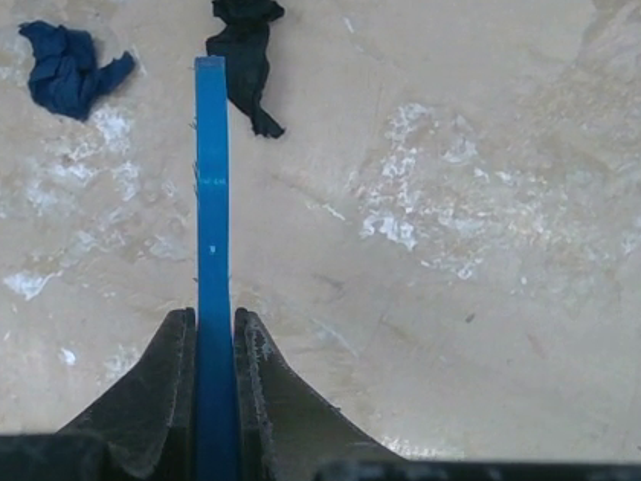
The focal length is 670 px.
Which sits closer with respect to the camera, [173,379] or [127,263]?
[173,379]

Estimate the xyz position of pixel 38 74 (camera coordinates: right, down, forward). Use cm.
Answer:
(-15.0, -8.9, 33.5)

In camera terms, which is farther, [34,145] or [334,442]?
[34,145]

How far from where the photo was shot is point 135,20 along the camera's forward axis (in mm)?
352

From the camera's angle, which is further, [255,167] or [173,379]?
[255,167]

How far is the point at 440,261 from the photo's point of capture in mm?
358

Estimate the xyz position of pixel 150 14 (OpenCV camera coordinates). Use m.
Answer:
(-0.093, -0.123, 0.352)

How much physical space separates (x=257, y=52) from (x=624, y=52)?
0.186 m

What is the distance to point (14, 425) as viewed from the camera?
0.355m

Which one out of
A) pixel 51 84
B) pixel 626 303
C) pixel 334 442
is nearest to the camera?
pixel 334 442

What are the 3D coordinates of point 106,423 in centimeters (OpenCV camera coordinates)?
(-2.8, 2.4, 8.2)

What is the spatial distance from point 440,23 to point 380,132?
0.063 metres

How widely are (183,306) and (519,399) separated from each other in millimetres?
183

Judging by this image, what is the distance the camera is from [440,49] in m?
0.356

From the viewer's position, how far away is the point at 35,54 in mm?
335

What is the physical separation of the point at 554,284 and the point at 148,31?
253mm

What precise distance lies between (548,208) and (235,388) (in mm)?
288

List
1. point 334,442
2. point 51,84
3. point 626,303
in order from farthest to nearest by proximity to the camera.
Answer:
point 626,303
point 51,84
point 334,442

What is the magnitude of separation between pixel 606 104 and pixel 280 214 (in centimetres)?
17.4

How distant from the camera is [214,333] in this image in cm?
12.4

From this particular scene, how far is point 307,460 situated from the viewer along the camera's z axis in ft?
0.244

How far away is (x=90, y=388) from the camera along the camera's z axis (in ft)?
1.166

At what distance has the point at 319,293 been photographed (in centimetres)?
35.7
